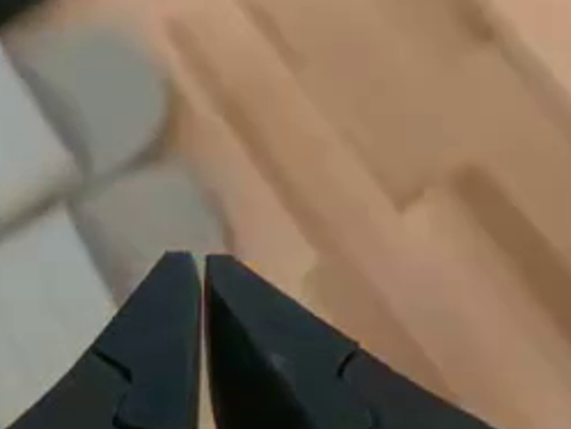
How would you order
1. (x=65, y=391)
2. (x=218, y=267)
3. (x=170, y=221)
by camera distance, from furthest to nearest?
(x=170, y=221) → (x=218, y=267) → (x=65, y=391)

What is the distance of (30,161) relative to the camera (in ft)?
1.11

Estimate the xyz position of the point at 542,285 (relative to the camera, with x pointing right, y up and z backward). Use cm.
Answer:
(11.3, -3.1, -36.5)

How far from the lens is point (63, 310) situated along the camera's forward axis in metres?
0.32

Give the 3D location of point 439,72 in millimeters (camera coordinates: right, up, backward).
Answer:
(74, 70, -381)

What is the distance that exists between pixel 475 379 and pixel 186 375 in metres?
0.32

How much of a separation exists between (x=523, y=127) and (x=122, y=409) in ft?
1.11

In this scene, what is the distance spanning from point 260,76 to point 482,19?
0.368ft

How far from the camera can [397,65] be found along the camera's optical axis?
15.14 inches

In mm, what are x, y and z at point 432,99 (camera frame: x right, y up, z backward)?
(70, 56, -380)

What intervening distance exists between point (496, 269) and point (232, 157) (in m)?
0.14

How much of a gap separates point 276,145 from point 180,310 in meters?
0.31

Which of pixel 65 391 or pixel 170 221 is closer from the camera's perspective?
pixel 65 391

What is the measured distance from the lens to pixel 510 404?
36.5 centimetres

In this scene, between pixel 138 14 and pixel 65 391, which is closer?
pixel 65 391

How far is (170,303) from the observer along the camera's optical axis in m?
0.09

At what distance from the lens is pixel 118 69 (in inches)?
14.84

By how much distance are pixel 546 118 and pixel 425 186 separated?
0.207 feet

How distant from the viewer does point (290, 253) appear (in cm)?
38.3

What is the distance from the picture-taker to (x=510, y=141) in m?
0.37

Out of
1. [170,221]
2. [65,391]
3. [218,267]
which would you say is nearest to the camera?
[65,391]

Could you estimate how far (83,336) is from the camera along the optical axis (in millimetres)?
322
